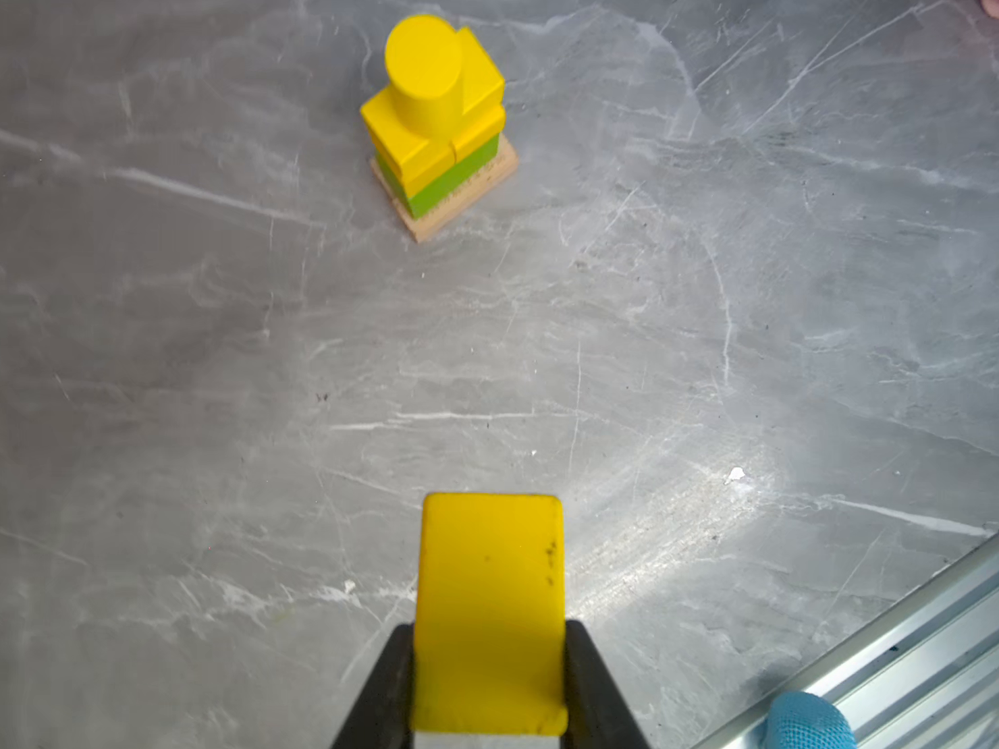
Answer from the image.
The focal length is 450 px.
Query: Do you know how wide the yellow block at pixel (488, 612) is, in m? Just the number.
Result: 0.03
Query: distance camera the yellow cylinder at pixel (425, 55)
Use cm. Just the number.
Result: 18
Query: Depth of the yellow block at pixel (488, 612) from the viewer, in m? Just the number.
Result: 0.09
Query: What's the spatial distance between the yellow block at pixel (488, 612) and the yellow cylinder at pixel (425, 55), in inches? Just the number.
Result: 7
